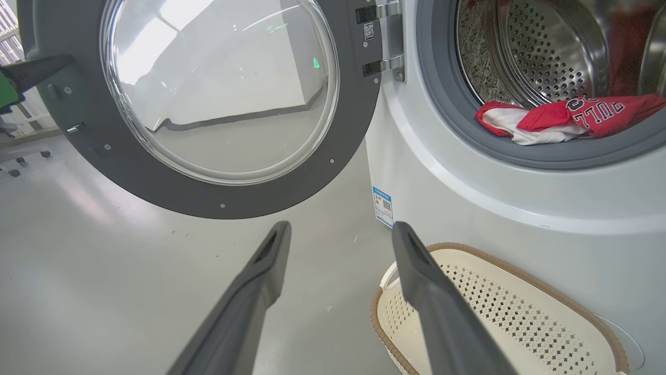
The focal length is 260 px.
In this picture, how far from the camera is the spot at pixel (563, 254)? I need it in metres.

Approx. 0.31 m

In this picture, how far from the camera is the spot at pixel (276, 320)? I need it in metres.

Approx. 0.53 m

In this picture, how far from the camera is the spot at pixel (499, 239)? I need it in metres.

Approx. 0.39 m

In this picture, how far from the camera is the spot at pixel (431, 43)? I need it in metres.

Approx. 0.36 m

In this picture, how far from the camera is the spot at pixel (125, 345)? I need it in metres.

Approx. 0.53 m

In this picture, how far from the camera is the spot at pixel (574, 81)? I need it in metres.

Approx. 0.50 m

